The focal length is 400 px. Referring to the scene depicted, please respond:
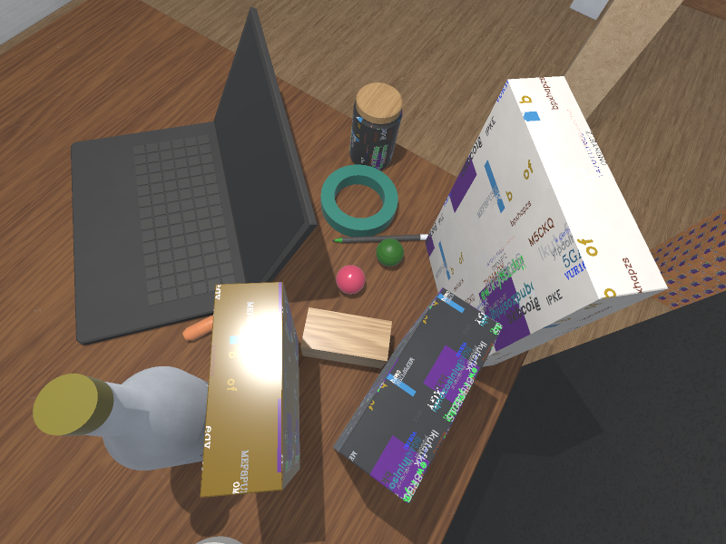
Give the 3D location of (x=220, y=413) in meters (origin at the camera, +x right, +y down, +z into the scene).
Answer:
(-0.102, 0.102, 0.285)

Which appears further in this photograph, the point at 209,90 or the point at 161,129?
the point at 209,90

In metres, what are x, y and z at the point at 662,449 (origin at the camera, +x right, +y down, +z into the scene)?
(0.375, 0.222, 0.496)

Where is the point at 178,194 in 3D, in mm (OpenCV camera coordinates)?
(-270, -114, 581)

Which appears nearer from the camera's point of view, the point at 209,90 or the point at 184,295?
the point at 184,295

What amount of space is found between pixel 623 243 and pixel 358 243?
36.6 centimetres

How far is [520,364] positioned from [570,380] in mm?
363

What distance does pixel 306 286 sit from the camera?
556 millimetres

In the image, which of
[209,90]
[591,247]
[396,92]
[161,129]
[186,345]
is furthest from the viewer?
[209,90]

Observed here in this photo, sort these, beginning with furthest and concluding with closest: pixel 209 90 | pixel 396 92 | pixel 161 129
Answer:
pixel 209 90
pixel 161 129
pixel 396 92

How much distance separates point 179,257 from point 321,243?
0.644ft

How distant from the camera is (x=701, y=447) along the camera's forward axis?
0.447 meters

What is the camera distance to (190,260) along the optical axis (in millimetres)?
541

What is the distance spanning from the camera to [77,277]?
51.9 centimetres

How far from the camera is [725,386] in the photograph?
18.27 inches

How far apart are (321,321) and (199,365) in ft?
0.554

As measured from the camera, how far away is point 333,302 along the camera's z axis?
0.550 meters

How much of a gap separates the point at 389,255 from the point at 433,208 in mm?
132

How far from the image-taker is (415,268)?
58.1 centimetres

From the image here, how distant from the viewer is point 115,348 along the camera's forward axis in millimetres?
501

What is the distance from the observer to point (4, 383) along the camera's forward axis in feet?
1.554

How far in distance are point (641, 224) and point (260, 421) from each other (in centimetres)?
200.6

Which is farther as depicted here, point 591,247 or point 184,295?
point 184,295
